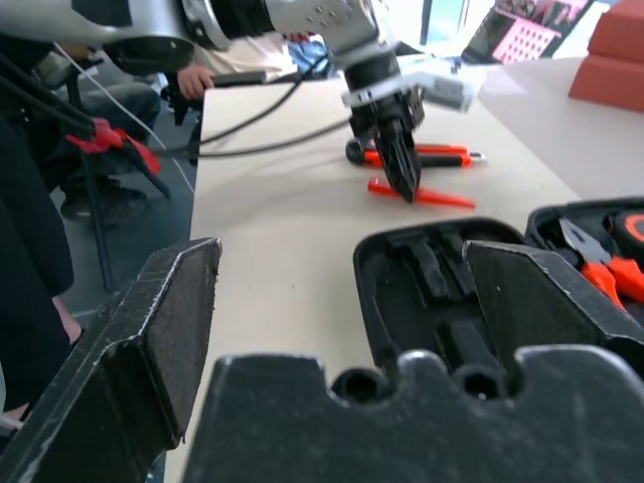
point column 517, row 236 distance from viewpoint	31.4 cm
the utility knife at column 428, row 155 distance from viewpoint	43.7 cm
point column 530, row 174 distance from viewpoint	42.4 cm
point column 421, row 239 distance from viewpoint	32.0 cm
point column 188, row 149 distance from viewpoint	47.1 cm
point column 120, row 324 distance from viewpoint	6.0 cm
